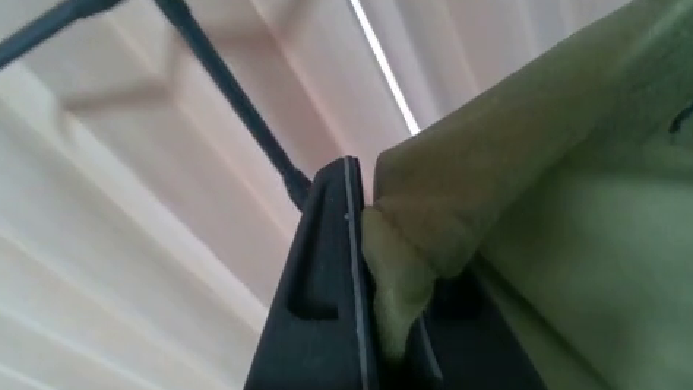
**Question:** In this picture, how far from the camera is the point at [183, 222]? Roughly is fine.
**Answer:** 748 mm.

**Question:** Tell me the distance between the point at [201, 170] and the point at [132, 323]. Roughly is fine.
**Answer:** 384 mm.

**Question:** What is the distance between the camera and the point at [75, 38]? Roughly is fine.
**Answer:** 570 mm.

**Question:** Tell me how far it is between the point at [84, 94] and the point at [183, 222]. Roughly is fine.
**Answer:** 241 mm.

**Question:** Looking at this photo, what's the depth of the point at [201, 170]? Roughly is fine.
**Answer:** 730 mm.

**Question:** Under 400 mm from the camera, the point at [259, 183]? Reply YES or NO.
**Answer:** NO.

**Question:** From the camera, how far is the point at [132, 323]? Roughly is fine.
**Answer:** 904 mm.

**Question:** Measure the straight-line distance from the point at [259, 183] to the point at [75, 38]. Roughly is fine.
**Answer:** 336 mm.

